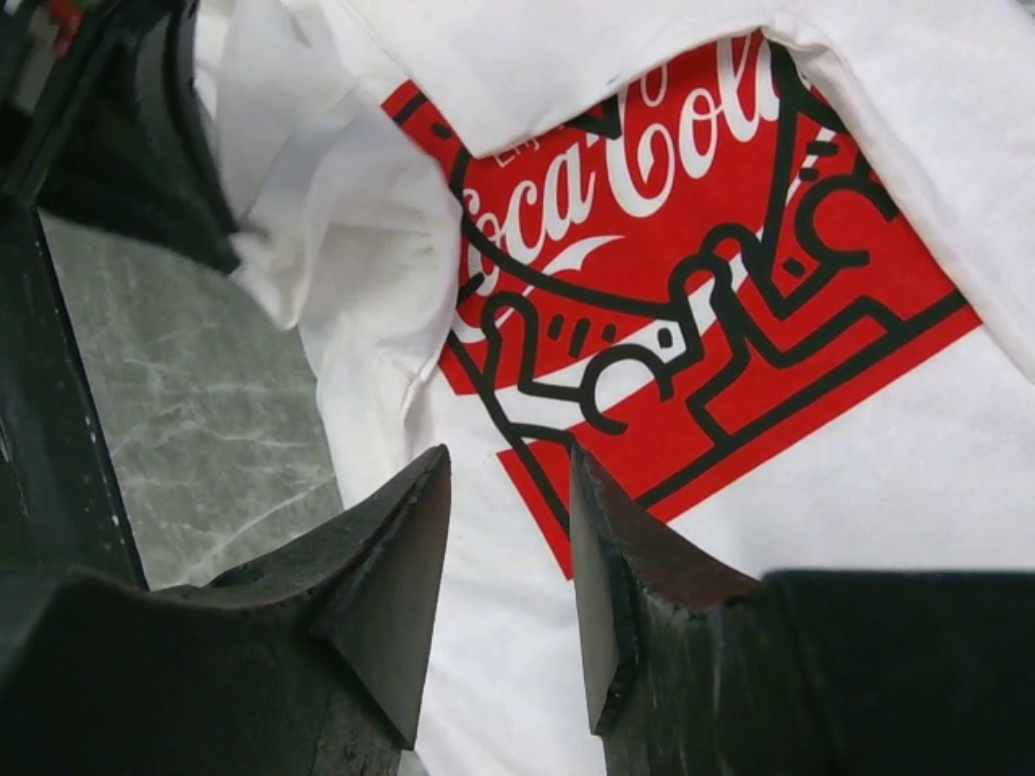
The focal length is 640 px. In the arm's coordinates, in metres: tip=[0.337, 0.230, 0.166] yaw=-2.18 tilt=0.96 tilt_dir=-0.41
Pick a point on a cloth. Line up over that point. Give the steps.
Cloth: at (702, 295)
Where the gripper would land: (609, 442)
Error right in the image ≈ 0.043 m
Error up in the image ≈ 0.066 m
Image right, in the arm's axes = (cos(yaw), sin(yaw)) = (cos(-2.18), sin(-2.18)) = (-0.572, -0.820)
Image up, in the arm's axes = (-sin(yaw), cos(yaw)) = (0.820, -0.572)
Move = error right * image right + error up * image up = 0.043 * (-0.572, -0.820) + 0.066 * (0.820, -0.572) = (0.030, -0.073) m
Goal = tip + move = (0.337, 0.230) + (0.030, -0.073) = (0.367, 0.157) m
Length of the move = sqrt(0.030^2 + (-0.073)^2) = 0.079 m
Lined up before the move (within 0.02 m)? 0.079 >= 0.02, so no
